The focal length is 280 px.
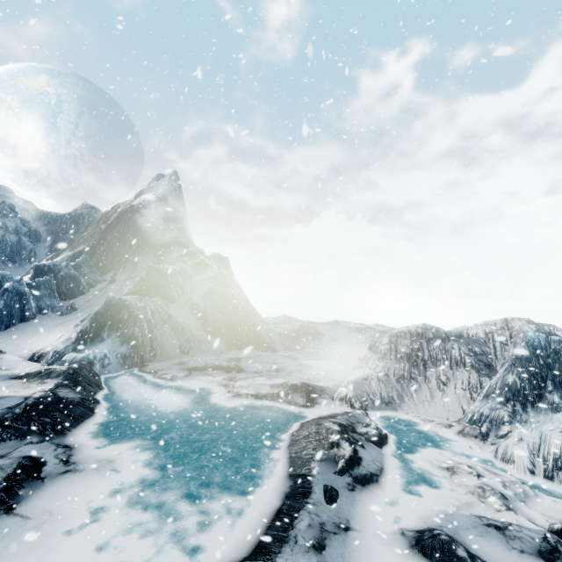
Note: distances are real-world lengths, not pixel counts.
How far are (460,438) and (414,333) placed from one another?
8271 millimetres

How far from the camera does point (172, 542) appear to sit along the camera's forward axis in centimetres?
688

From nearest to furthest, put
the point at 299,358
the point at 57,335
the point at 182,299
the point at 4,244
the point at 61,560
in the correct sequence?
the point at 61,560 < the point at 57,335 < the point at 299,358 < the point at 182,299 < the point at 4,244

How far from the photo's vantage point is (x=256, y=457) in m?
11.1

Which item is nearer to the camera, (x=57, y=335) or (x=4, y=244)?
(x=57, y=335)

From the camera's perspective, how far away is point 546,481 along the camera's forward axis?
33.3 feet

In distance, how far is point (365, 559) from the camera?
256 inches

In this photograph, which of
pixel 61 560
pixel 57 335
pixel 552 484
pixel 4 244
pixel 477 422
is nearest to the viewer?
pixel 61 560

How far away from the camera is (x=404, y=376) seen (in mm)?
18828

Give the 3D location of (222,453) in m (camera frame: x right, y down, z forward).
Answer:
(-2.33, 6.88, 11.21)

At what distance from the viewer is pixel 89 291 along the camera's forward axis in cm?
3816

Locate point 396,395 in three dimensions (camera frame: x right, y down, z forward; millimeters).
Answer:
(7294, 7239, 17750)

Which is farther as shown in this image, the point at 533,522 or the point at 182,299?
the point at 182,299

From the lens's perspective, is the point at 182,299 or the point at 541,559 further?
the point at 182,299

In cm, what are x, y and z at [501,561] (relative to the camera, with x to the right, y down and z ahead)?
(517, 657, 658)

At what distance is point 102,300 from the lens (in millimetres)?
35312

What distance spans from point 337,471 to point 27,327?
32503 millimetres

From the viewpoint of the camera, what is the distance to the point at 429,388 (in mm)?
17969

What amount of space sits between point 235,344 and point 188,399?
55.7ft

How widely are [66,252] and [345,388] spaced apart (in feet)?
155

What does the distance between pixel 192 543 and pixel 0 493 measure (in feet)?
17.8

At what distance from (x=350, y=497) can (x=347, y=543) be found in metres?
1.72

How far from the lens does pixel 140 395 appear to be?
696 inches
